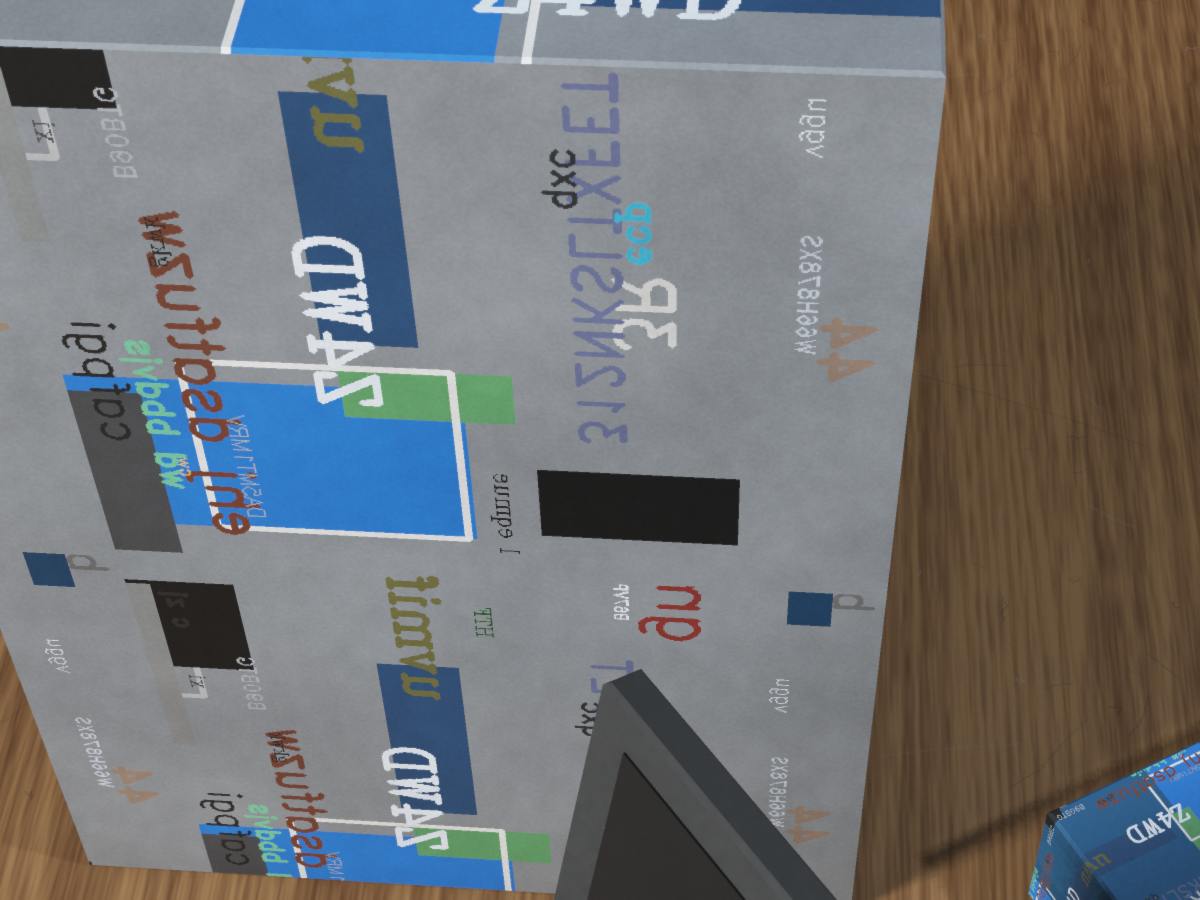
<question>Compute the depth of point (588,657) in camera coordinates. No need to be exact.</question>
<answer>49 cm</answer>
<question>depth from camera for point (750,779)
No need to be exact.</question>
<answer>52 cm</answer>
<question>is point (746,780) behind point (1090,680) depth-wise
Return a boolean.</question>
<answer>false</answer>
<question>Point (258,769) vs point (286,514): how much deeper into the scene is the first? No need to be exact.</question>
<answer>7 cm</answer>
